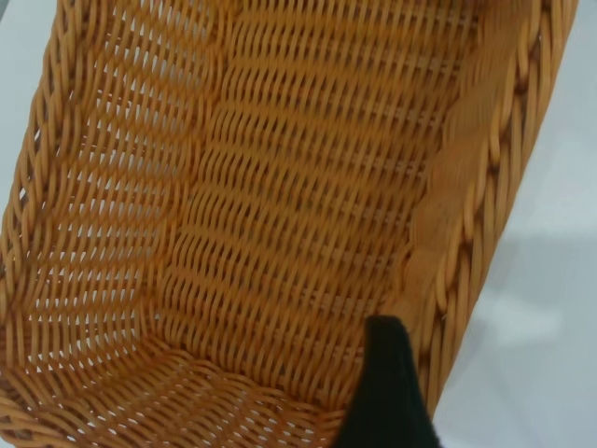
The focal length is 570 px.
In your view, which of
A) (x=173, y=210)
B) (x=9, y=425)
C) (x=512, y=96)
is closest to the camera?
(x=512, y=96)

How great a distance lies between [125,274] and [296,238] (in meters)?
0.098

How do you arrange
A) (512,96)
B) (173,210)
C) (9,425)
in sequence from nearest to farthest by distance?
1. (512,96)
2. (9,425)
3. (173,210)

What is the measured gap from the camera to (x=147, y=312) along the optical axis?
1.060 ft

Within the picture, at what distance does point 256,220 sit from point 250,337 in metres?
0.061

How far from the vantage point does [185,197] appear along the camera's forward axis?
317 millimetres

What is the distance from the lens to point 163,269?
0.320 m

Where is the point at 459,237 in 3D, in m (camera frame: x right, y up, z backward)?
(0.050, -0.002, -0.187)

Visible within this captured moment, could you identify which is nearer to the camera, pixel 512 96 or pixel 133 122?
pixel 512 96

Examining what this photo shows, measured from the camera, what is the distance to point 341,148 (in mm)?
284

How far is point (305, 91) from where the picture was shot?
0.292m

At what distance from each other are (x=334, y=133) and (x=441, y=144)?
5.3 centimetres

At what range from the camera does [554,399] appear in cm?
25.2

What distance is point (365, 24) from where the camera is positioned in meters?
0.283

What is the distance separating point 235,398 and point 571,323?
160 mm

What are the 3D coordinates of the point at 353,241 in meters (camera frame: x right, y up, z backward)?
(0.024, -0.005, -0.282)

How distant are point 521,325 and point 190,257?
0.172 m

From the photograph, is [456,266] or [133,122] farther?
[133,122]

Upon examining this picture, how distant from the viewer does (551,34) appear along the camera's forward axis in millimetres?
179

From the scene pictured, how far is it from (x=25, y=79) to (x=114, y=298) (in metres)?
0.177

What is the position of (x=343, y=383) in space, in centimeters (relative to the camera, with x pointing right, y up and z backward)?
(1.9, -7.5, -28.1)

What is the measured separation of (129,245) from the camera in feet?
1.001
